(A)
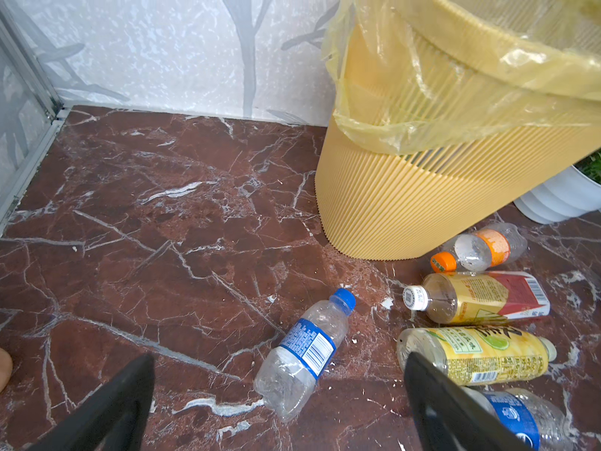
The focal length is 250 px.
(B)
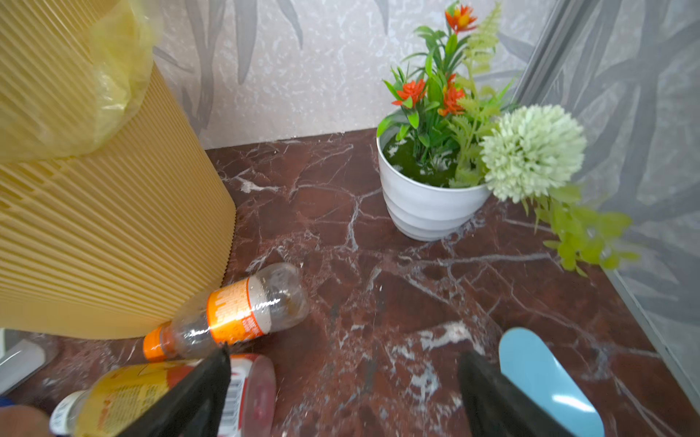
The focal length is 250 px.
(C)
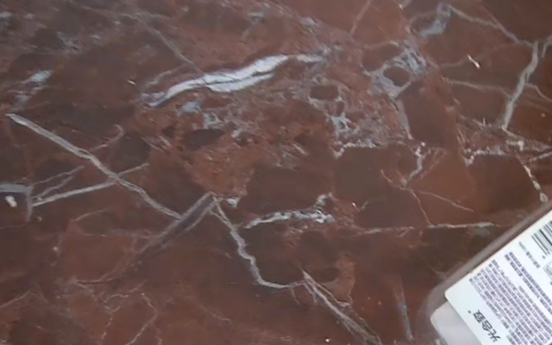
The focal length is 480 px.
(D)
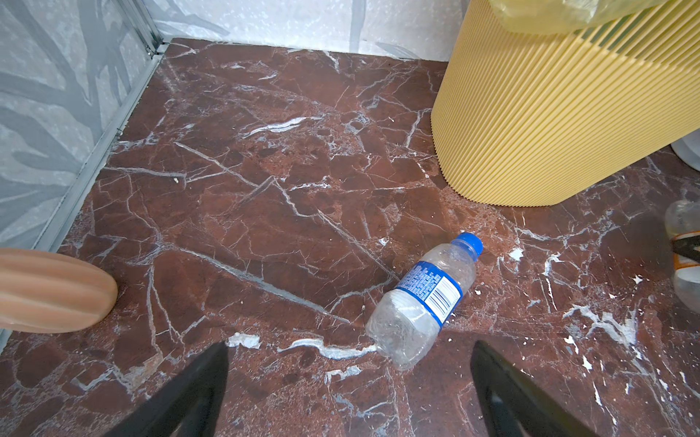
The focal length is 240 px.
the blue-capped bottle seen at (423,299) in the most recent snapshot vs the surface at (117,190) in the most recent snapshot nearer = the blue-capped bottle seen at (423,299) in the most recent snapshot
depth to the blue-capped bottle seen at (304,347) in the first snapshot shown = 278 millimeters
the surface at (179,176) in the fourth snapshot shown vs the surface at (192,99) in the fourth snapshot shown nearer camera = the surface at (179,176) in the fourth snapshot shown
